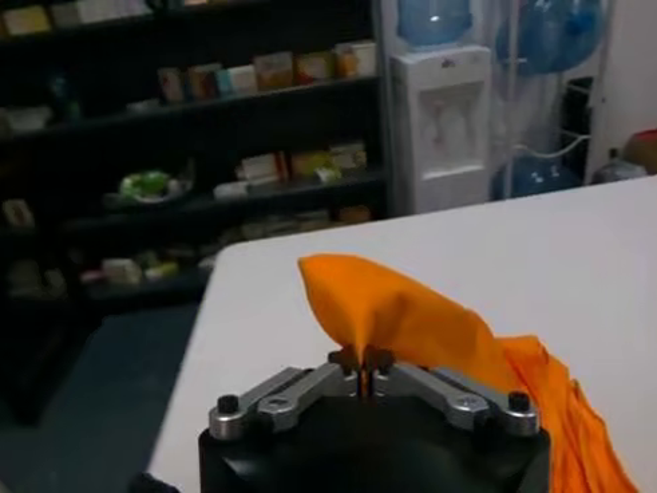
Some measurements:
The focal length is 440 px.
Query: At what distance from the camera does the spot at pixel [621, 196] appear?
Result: around 62.3 centimeters
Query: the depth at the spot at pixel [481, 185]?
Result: around 172.8 centimeters
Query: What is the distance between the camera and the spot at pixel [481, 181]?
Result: around 171.8 centimeters
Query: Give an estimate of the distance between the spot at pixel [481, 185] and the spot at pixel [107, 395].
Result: around 165.0 centimeters
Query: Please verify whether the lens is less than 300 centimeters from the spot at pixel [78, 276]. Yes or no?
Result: yes
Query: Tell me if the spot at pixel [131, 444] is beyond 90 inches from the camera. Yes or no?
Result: no
